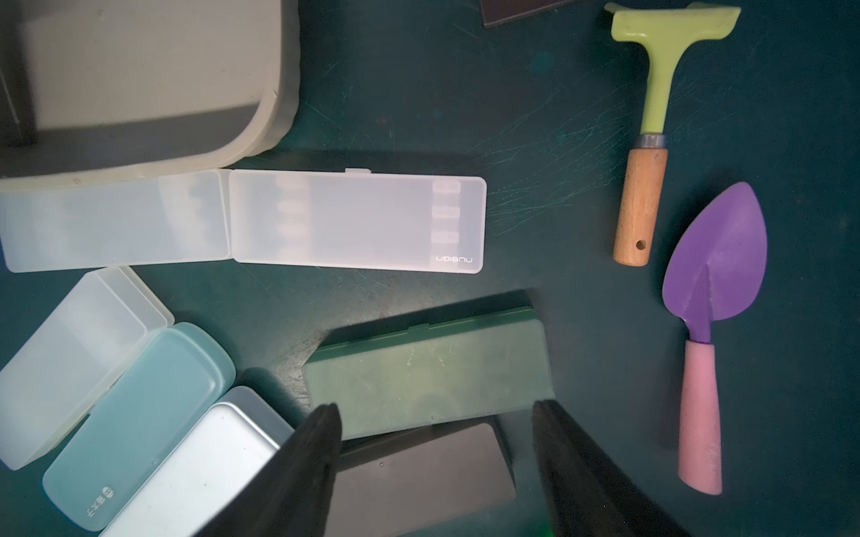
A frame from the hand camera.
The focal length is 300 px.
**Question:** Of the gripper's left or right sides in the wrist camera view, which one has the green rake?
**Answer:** right

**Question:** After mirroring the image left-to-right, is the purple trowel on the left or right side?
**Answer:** left

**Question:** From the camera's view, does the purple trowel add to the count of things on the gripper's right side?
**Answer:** yes

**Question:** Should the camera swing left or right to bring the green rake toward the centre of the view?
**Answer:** right

